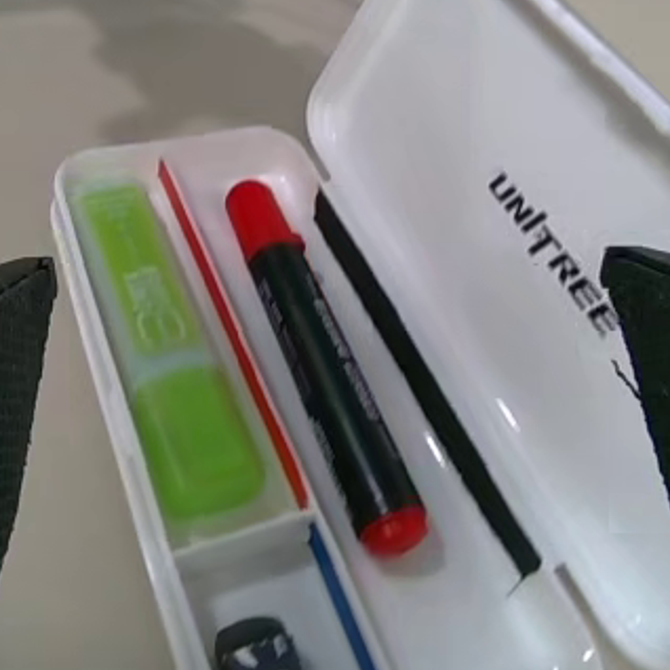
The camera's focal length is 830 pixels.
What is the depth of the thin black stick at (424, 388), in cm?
25.4
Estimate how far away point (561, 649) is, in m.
0.193
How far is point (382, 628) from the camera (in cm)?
19.6
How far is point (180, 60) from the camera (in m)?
0.346
